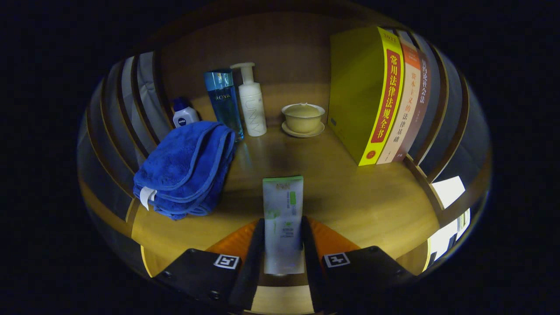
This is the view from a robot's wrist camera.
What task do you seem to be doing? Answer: Picking up or placing a tube
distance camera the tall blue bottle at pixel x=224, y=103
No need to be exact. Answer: 0.23 metres
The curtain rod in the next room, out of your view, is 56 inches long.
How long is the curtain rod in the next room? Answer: The curtain rod in the next room is 56 inches long.
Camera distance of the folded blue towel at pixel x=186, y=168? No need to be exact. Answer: 0.15 metres
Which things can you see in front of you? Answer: I can see a blue towel, several bottles, a lidded cup on a saucer, thick books and a white and green tube between my gripper jaws.
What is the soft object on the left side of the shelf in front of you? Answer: A folded blue towel
